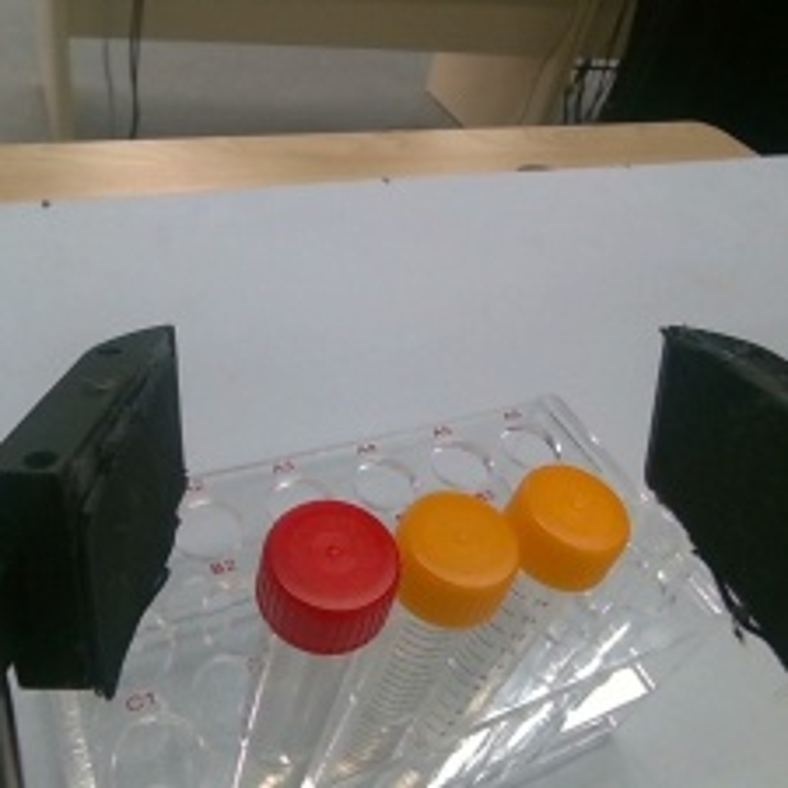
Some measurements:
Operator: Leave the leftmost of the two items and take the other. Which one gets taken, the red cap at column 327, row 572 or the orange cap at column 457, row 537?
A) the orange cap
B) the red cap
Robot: A
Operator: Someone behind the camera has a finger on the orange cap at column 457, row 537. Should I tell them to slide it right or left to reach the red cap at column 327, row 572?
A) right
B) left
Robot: B
